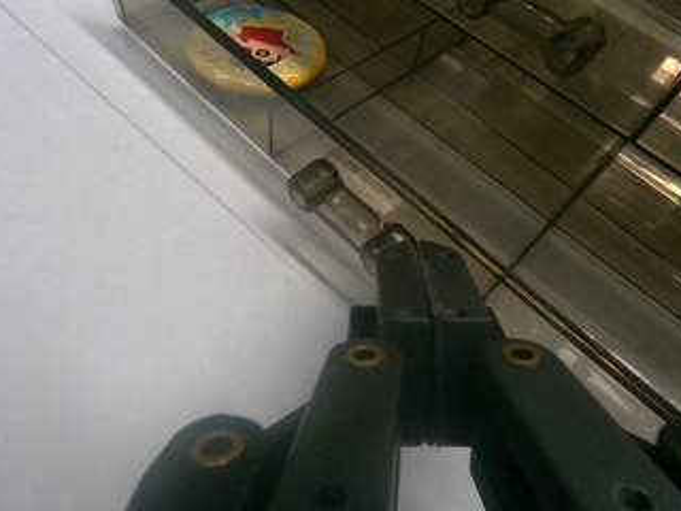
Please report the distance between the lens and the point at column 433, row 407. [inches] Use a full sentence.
The point at column 433, row 407 sits 2.8 in from the camera.
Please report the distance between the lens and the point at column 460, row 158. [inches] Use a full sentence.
The point at column 460, row 158 sits 5.8 in from the camera.
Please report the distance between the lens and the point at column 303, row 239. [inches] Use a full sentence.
The point at column 303, row 239 sits 5.1 in from the camera.
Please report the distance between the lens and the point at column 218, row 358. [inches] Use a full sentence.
The point at column 218, row 358 sits 4.4 in from the camera.
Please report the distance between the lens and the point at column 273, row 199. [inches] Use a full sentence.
The point at column 273, row 199 sits 5.3 in from the camera.
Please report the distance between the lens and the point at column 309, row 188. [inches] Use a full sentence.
The point at column 309, row 188 sits 3.9 in from the camera.
